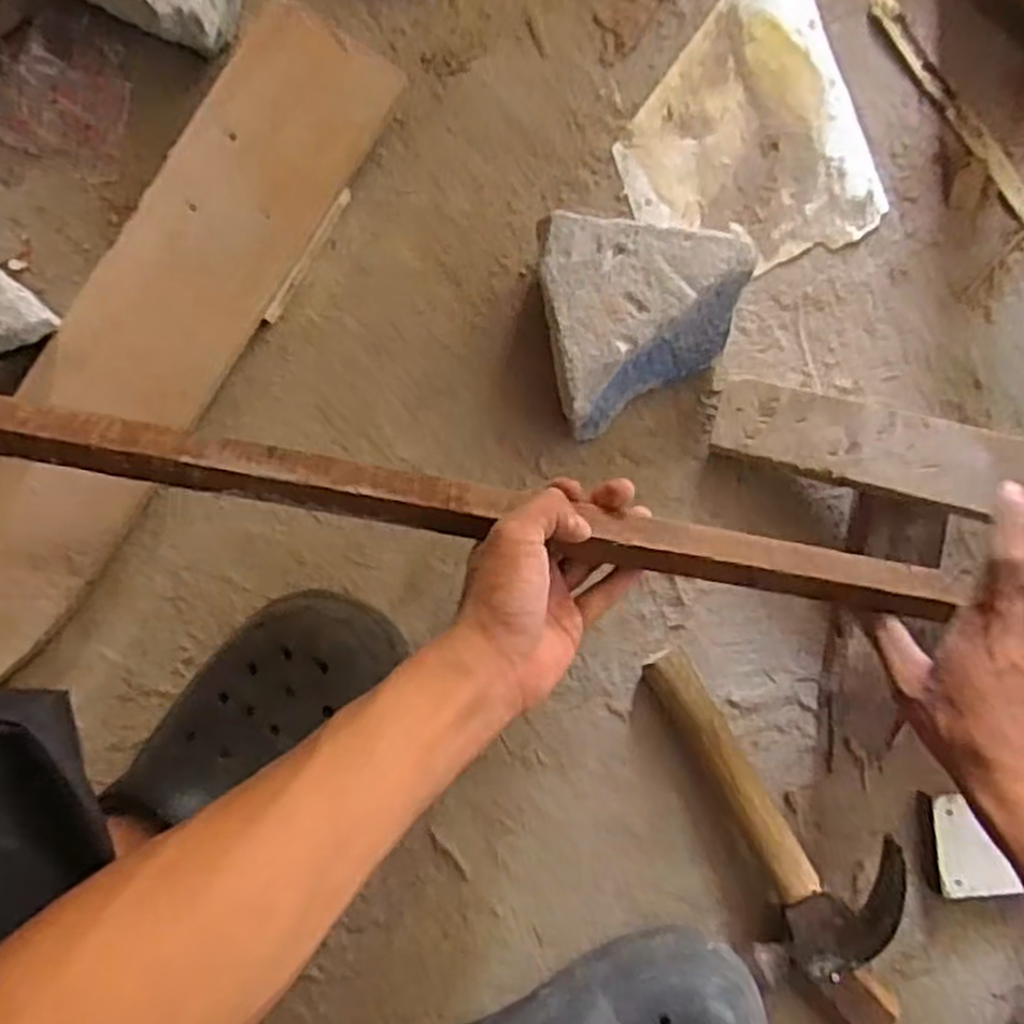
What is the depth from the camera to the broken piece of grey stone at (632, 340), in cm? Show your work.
Opposite edges: (582, 214), (582, 441)
True span parallel to the image plane ≈ 14.5 cm
Span in pixels = 441 - 214 = 227 px
Focal length ≈ 830 px
Distance = focal length * true span / span in pixels = 830 * 14.5 / 227 = 53.0 cm
